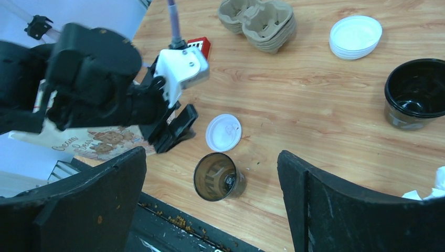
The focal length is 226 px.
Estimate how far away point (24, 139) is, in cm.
44.6
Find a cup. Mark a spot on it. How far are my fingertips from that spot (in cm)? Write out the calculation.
Where the fingertips would meet: at (211, 152), depth ≈ 14.9 cm
Cup: at (218, 177), depth ≈ 48.8 cm
Ahead = object depth - fingertip depth = 48.8 - 14.9 = 33.9 cm
Right of the fingertips ≈ 0.2 cm
Down from the fingertips ≈ 9.5 cm
Distance = √(ahead² + right² + down²) = √(33.9² + 0.2² + 9.5²) = 35.2 cm
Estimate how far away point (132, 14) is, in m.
0.939
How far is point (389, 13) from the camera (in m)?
0.477
